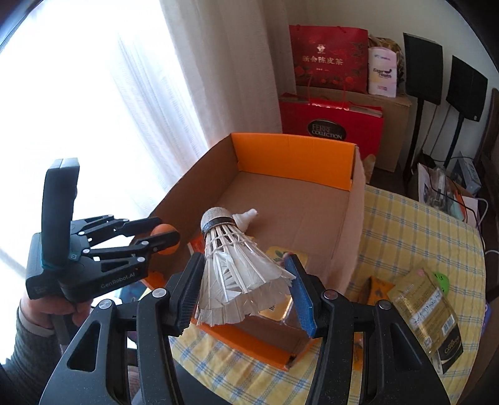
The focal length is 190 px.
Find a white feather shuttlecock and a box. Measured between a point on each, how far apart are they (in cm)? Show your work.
White feather shuttlecock: pixel (237, 265), depth ≈ 9.5 cm
Box: pixel (293, 159), depth ≈ 32.4 cm
Gap across the image ≈ 14.5 cm
Depth gap = 32.4 - 9.5 = 22.9 cm
Total distance = √(gap across the image² + depth gap²) = √(14.5² + 22.9²) = 27.1 cm
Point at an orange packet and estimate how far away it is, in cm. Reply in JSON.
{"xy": [379, 288], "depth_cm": 17.2}
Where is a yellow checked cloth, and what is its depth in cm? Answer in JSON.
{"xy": [405, 224], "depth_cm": 23.7}
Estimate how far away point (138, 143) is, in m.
0.34
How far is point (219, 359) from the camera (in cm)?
18.3
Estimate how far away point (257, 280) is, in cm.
8.6
